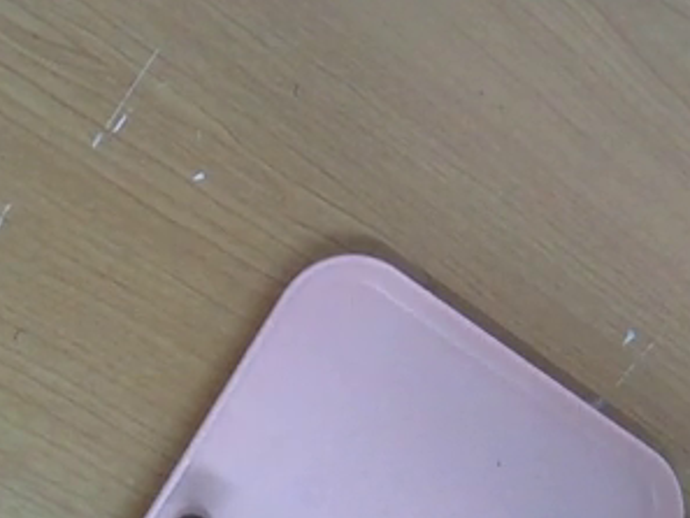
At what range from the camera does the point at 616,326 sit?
0.42 meters

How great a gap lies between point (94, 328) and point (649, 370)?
0.831ft

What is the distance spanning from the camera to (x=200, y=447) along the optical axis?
34.9cm

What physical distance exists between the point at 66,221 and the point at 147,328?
4.9cm

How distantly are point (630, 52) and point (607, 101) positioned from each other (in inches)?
1.16

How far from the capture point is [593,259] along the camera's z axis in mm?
419

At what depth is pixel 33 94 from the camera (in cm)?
34.2

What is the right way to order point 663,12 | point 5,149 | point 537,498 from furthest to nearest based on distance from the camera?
1. point 663,12
2. point 537,498
3. point 5,149

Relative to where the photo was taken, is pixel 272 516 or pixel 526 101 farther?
pixel 526 101

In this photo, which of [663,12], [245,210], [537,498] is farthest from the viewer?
[663,12]

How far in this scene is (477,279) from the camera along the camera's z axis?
0.40 meters

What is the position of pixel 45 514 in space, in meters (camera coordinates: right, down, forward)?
(-0.108, 0.092, 0.331)

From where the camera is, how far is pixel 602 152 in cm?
42.6

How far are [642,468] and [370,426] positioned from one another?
136mm

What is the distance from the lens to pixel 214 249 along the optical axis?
1.182 ft

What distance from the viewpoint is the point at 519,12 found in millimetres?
417

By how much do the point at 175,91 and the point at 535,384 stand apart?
19.5 cm

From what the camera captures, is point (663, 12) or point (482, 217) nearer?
point (482, 217)

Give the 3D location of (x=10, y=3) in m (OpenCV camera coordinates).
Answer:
(-0.122, -0.093, 0.343)

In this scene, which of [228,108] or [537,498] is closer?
[228,108]

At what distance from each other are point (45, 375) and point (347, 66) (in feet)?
0.57

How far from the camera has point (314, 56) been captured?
382 mm

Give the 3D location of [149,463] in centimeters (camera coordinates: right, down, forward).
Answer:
(-7.3, 7.7, 34.5)
